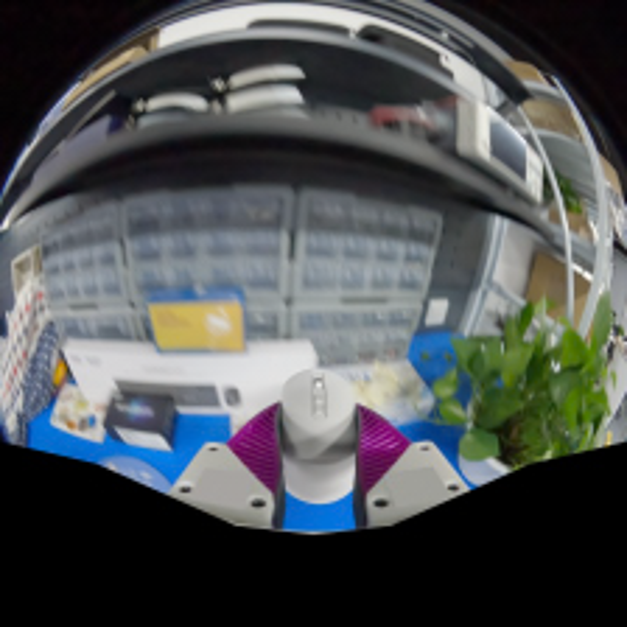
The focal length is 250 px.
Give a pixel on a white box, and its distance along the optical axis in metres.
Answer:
(169, 393), 0.365 metres

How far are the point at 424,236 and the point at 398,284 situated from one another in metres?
0.105

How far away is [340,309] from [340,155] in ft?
0.866

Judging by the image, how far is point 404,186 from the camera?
0.509 m

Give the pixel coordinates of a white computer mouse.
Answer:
(314, 421)

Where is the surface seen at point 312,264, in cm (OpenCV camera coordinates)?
(-0.3, -7.8, 39.2)

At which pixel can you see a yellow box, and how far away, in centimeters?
(197,326), 32.5 centimeters

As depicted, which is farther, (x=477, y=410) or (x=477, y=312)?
(x=477, y=312)

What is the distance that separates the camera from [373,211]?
369 millimetres

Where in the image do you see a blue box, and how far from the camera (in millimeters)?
(141, 421), 297 millimeters

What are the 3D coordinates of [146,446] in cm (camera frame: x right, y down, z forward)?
(-29.1, 23.3, 29.9)

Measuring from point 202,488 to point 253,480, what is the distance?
20 mm

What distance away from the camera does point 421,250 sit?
0.425 m

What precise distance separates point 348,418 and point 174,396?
1.233 ft

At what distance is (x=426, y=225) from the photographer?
0.400m

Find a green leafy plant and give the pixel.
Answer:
(527, 393)

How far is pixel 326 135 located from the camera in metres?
0.184

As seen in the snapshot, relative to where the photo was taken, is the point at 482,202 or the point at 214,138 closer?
the point at 214,138

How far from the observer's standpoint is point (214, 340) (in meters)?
0.341

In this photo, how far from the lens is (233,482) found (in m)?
0.071

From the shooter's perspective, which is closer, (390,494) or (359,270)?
(390,494)

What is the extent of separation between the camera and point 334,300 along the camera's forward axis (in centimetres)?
43.3
